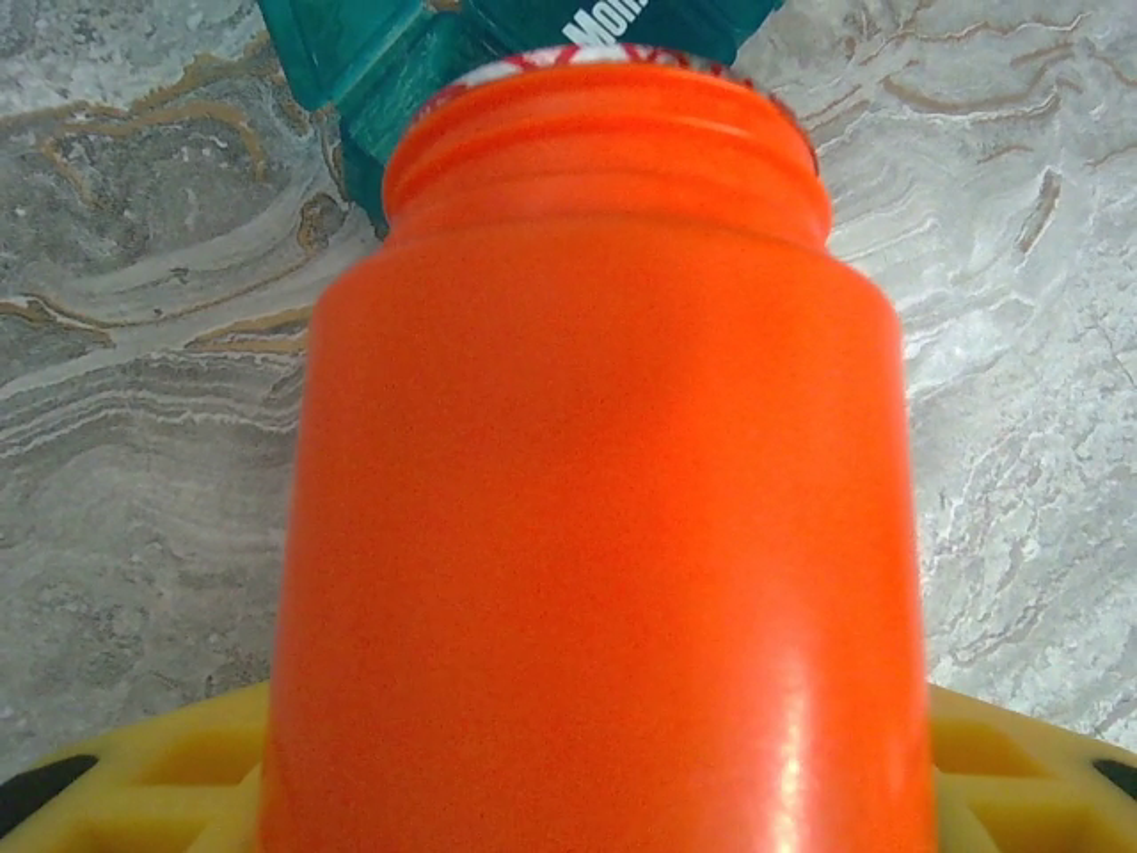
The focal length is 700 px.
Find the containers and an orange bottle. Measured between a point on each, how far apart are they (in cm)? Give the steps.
Containers: pixel (384, 63), depth ≈ 9.3 cm
Orange bottle: pixel (604, 498), depth ≈ 5.1 cm
Difference in the image plane ≈ 6.1 cm
Depth difference = 9.3 − 5.1 = 4.2 cm
Straight-line distance = √(difference in the image plane² + depth difference²) = √(6.1² + 4.2²) = 7.4 cm
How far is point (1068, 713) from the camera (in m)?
0.15
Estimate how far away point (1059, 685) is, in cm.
15.2
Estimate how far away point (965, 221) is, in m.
0.15
